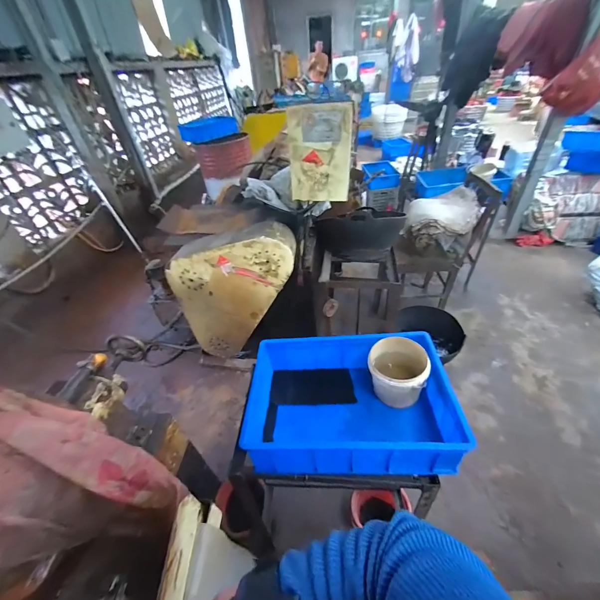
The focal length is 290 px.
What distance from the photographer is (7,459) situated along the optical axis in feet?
1.49

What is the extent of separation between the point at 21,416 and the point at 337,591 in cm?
54.7

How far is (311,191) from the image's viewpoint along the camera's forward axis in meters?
1.04

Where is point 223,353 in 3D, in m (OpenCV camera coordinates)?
(-0.445, 0.307, 1.654)

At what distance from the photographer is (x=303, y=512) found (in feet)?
4.00

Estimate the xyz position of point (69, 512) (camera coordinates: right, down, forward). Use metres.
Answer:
(-0.414, 0.381, 0.514)

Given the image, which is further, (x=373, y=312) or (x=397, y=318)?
(x=373, y=312)

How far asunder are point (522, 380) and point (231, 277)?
168.6cm

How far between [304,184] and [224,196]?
932mm

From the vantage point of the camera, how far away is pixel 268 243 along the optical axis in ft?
3.85

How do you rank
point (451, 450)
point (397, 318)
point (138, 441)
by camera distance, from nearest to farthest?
point (451, 450), point (138, 441), point (397, 318)

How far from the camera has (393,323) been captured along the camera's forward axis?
66.74 inches

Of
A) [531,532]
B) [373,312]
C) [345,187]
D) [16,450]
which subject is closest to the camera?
[16,450]

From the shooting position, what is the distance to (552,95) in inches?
76.15

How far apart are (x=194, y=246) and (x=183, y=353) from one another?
0.94 metres

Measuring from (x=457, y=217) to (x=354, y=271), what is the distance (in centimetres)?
111.8

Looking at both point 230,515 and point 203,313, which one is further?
point 203,313

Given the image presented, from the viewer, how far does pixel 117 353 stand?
2.779 feet

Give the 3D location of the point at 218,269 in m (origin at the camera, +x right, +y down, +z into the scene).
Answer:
(-0.359, -0.134, 1.252)

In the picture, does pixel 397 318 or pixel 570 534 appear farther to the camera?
pixel 397 318

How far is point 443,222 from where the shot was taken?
1.57 m

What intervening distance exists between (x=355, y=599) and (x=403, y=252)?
67.79 inches

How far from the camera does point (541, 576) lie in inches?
40.46
